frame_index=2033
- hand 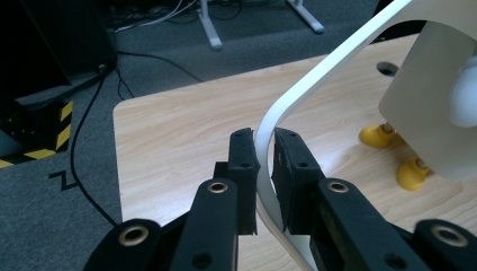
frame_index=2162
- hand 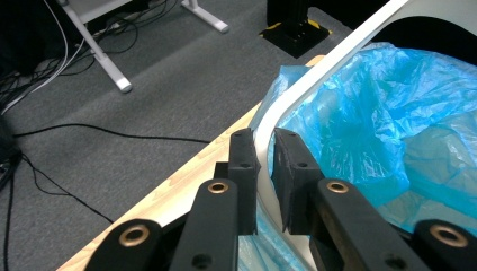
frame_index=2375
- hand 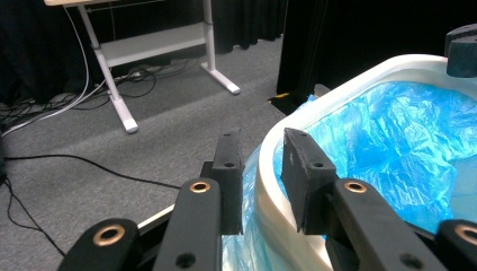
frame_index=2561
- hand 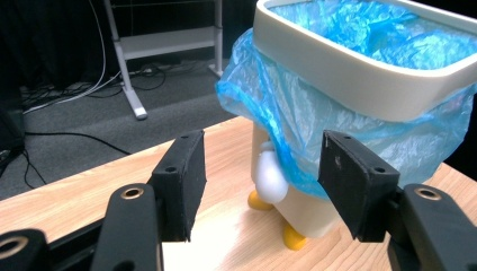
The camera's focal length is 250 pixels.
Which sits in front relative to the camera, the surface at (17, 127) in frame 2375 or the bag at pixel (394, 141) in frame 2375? the bag at pixel (394, 141) in frame 2375
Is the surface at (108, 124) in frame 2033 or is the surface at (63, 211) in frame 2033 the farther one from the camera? the surface at (108, 124) in frame 2033
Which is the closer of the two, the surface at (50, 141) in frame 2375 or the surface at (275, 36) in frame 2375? the surface at (50, 141) in frame 2375
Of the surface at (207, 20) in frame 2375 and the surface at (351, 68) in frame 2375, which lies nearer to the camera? the surface at (351, 68) in frame 2375
